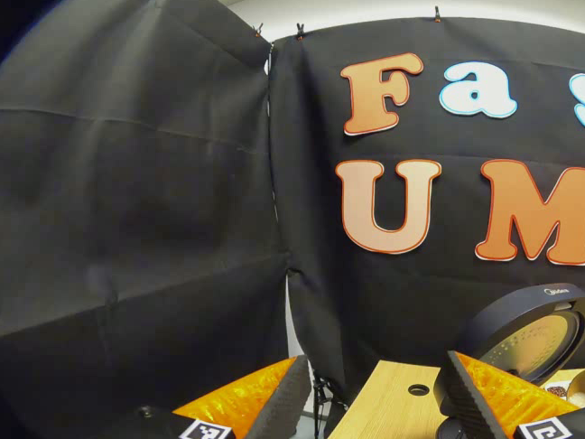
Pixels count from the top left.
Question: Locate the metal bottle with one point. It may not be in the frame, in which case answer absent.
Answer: absent

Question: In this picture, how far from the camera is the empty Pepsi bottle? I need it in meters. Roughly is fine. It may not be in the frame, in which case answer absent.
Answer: absent

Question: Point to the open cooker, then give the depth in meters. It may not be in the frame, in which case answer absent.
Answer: (527, 343), 0.25 m

